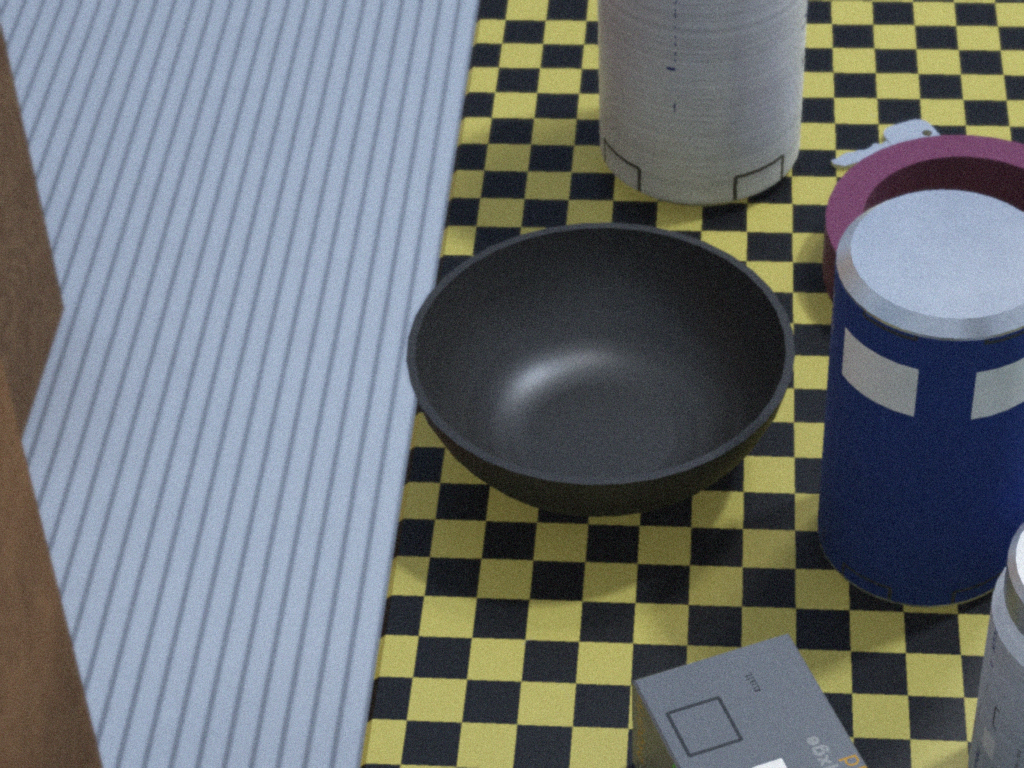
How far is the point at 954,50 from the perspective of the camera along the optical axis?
977mm

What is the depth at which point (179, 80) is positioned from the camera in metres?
2.55

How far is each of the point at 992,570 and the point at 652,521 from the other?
0.369ft

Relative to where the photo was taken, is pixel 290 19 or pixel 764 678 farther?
pixel 290 19

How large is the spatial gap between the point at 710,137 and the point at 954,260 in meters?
0.20

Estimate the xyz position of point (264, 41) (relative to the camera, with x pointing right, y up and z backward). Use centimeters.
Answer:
(-26.7, 37.0, -259.5)

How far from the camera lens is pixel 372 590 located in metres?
2.01

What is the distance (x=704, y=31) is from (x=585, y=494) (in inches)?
7.61

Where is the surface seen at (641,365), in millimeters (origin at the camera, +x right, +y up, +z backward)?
(45, 6, -839)

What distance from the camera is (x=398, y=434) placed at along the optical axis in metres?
2.14

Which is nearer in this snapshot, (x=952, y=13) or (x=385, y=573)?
(x=952, y=13)

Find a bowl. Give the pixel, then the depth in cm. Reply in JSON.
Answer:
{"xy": [600, 366], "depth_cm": 84.0}

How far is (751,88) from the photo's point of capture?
0.87m

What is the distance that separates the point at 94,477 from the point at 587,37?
3.990 ft

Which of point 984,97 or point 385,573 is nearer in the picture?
point 984,97

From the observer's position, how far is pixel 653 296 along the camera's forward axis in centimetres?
83.9

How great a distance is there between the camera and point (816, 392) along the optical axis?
83.4 cm

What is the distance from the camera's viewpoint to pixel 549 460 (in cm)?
80.9
